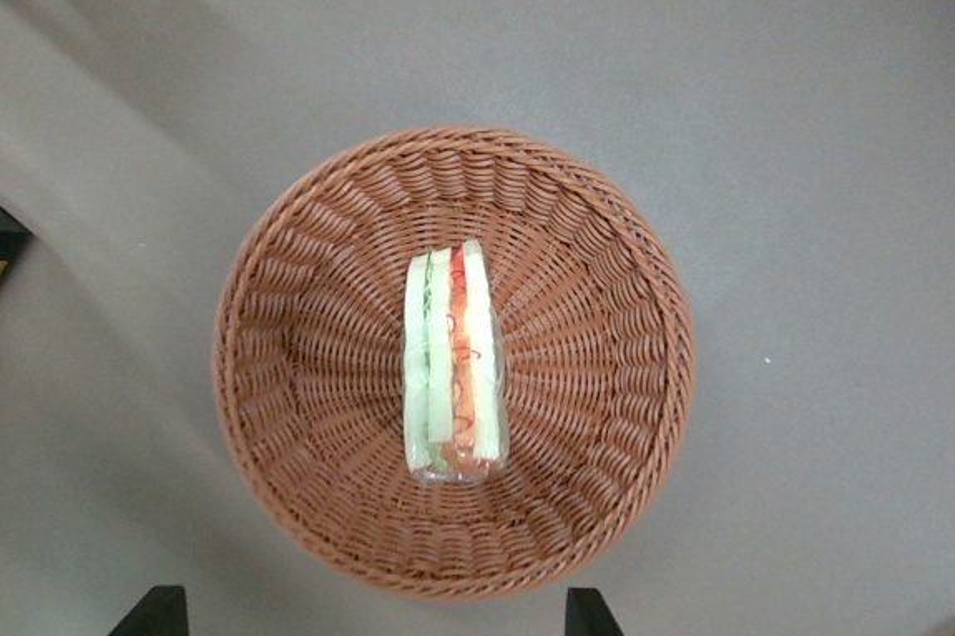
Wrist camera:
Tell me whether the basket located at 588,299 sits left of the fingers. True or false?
false
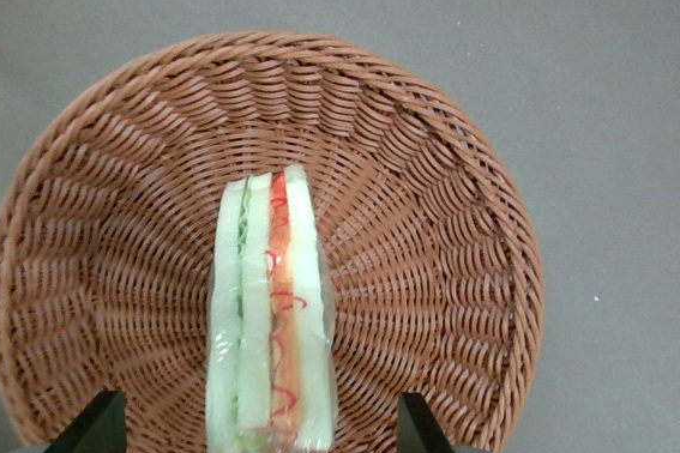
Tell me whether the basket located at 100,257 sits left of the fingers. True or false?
true
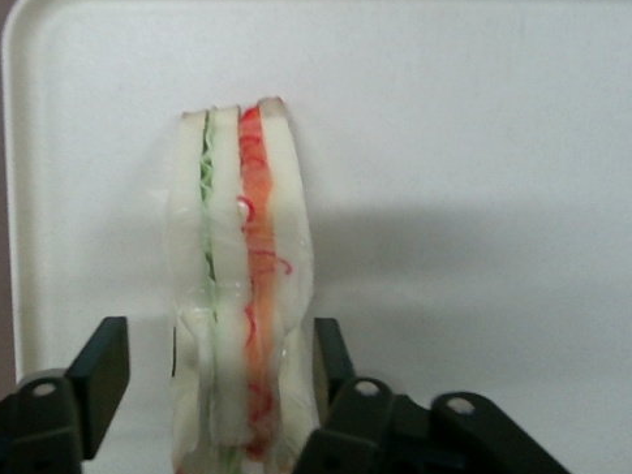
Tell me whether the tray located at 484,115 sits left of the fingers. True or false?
false
